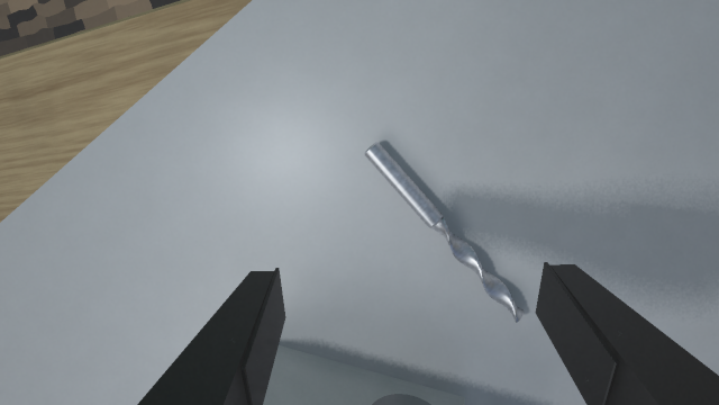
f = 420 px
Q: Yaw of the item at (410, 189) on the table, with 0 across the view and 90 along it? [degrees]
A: 46°.
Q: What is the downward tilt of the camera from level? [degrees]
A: 68°.
